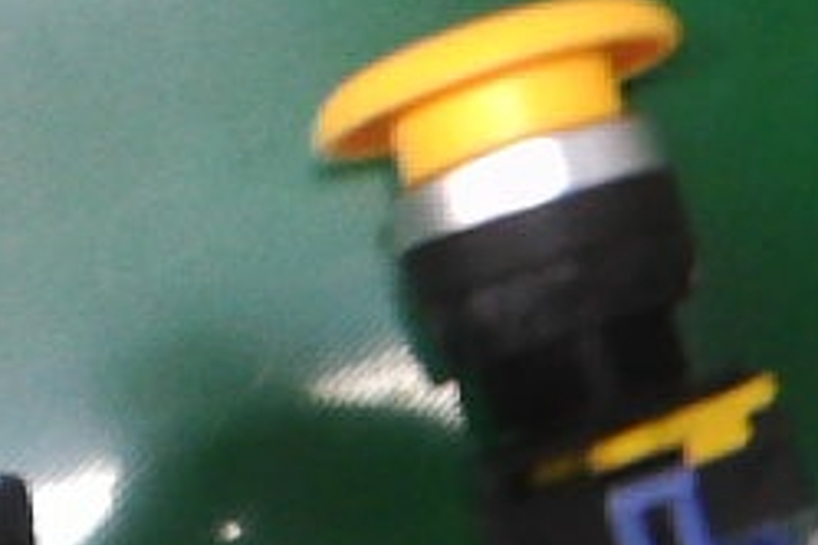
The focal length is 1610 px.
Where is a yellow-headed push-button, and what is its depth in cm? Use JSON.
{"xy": [520, 73], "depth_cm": 15.6}
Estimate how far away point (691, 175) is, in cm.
18.8
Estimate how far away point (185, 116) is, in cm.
18.3
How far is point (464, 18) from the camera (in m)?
0.19
